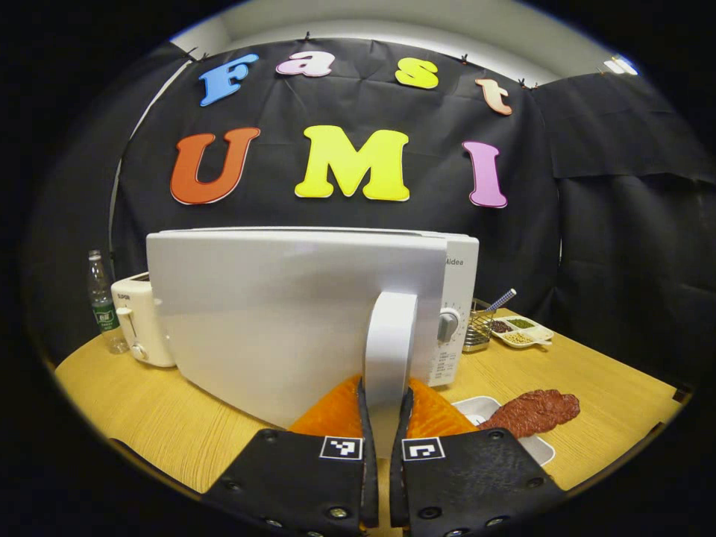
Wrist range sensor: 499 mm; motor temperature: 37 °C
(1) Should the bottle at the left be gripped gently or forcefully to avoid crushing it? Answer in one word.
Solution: Gently
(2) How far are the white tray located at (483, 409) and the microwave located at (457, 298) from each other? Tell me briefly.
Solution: Straight line: 15.7 cm.
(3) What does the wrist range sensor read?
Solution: 499 mm
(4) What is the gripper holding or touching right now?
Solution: The microwave door's handle
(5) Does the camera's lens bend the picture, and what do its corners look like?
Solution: Yes, it's a wide fisheye view with dark corners.
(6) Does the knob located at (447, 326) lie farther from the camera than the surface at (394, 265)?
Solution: yes
